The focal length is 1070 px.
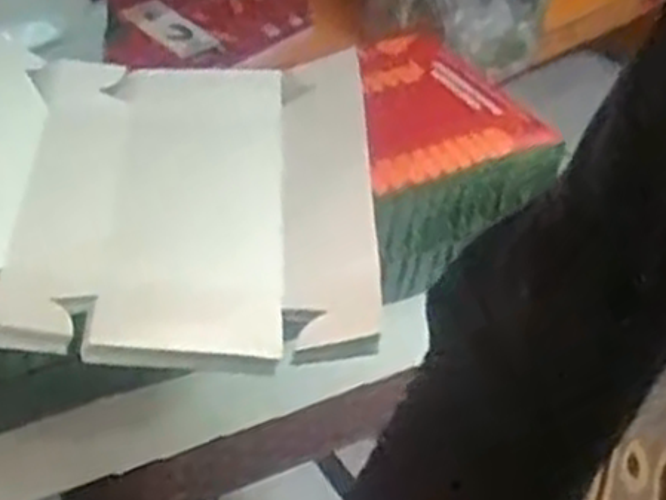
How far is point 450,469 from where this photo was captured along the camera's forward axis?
1.357ft

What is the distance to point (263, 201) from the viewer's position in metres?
0.726

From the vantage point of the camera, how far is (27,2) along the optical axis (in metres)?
1.140

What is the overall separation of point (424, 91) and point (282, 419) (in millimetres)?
291

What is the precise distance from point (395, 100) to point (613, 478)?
0.560 metres

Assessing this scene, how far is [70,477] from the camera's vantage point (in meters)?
0.664

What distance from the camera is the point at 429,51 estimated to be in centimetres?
88.7

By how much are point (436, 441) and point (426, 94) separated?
48.9cm

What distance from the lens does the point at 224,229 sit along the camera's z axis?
2.310 ft

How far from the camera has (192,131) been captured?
29.64 inches

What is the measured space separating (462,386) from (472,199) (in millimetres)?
397

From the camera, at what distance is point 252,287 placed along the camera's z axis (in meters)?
0.682

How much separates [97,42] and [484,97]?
20.87 inches

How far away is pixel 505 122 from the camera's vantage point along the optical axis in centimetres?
81.8

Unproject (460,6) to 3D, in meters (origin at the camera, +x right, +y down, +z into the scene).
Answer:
(0.158, -0.306, 1.382)

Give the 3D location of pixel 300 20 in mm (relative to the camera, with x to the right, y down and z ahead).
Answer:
(-45, -312, 1460)

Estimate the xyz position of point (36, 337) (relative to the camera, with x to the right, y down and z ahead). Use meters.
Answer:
(-0.166, 0.049, 0.586)

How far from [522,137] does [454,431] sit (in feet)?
1.417
